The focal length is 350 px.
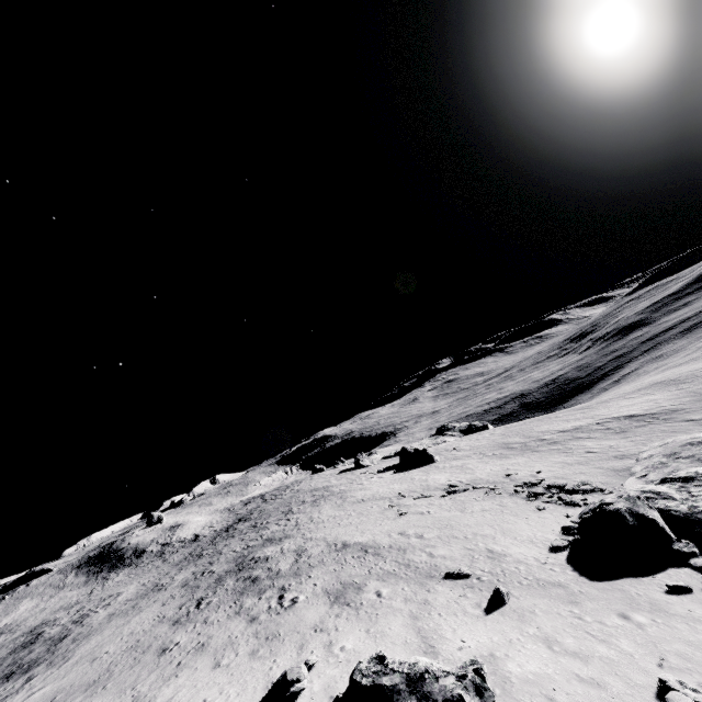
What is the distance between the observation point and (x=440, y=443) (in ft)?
222

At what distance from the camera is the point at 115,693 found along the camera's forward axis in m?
13.8

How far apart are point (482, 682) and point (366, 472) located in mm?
44197

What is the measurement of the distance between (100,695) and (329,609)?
32.0 ft

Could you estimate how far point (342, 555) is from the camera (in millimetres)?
20734

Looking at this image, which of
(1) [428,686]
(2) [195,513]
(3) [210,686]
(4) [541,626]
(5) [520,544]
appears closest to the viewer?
(1) [428,686]

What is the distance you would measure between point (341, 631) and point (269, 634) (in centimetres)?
355

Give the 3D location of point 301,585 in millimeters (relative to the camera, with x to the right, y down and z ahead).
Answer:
(-2577, 12093, 18125)

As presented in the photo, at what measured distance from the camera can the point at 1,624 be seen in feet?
153

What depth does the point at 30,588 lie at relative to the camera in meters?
56.1

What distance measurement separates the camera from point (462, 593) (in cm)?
1325

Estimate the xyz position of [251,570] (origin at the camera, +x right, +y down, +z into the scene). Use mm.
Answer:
(-6717, 14881, 23750)

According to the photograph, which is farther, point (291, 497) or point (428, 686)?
point (291, 497)

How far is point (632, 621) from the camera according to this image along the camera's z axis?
10406mm

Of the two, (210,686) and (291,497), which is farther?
(291,497)

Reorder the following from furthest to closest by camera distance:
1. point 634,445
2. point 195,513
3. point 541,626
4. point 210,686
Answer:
1. point 195,513
2. point 634,445
3. point 210,686
4. point 541,626

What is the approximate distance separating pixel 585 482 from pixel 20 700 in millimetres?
35451

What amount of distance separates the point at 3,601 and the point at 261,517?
4661cm

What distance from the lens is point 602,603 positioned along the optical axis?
452 inches

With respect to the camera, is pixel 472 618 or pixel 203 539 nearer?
pixel 472 618

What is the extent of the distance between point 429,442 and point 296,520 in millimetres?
41424

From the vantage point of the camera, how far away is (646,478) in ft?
75.8

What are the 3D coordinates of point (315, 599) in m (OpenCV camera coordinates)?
(-1.63, 11.36, 16.05)
